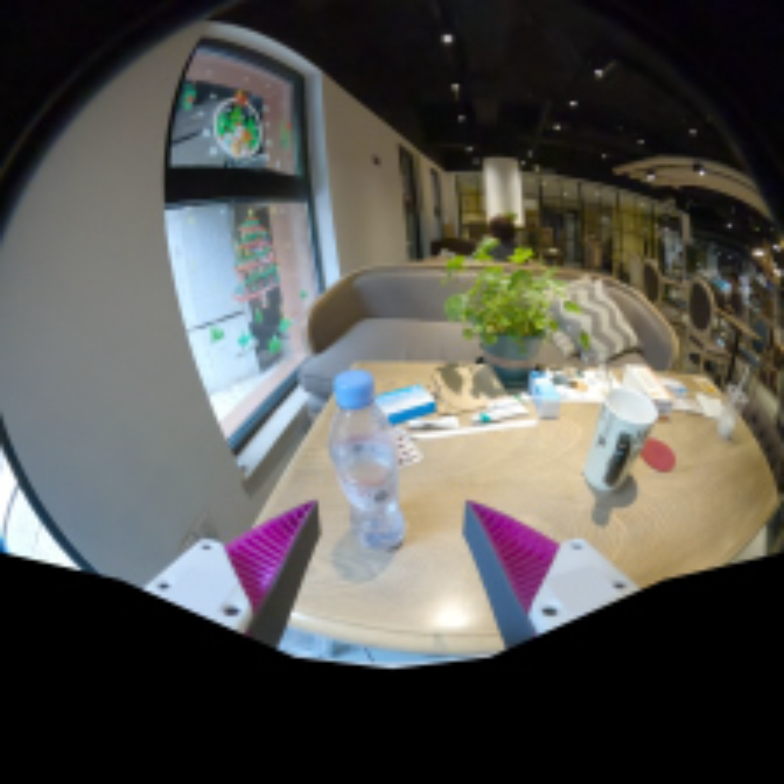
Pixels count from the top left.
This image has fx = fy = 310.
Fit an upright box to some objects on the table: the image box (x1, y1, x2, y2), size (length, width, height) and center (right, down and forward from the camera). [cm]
1. clear plastic water bottle: [329, 371, 406, 550], [5.7, 3.2, 21.8], [-2.1, 9.0, 28.8] cm

